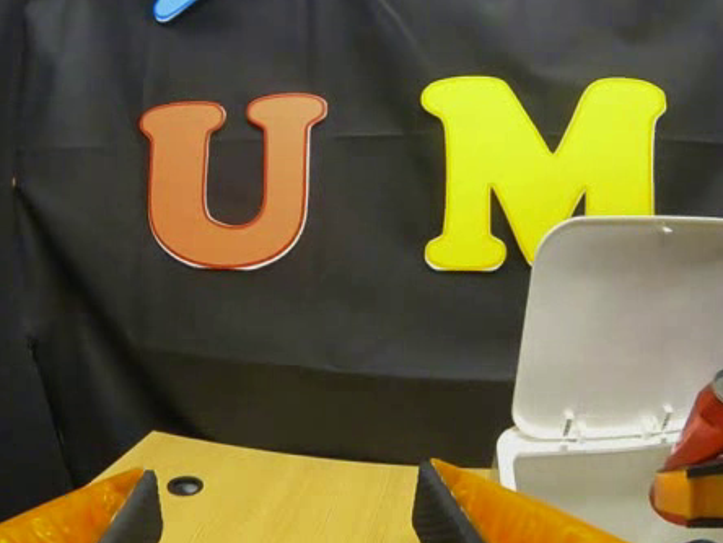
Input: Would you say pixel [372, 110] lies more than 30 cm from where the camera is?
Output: yes
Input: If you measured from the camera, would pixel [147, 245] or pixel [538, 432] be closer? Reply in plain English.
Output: It's pixel [538, 432].
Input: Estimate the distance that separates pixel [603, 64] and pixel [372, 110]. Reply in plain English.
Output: My estimate is 34.1 cm.
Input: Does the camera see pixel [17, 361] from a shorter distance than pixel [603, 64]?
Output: no
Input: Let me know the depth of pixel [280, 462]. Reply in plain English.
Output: About 72.0 cm.
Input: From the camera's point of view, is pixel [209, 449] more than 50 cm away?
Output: yes
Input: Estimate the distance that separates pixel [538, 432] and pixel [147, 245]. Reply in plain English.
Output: approx 63.5 cm
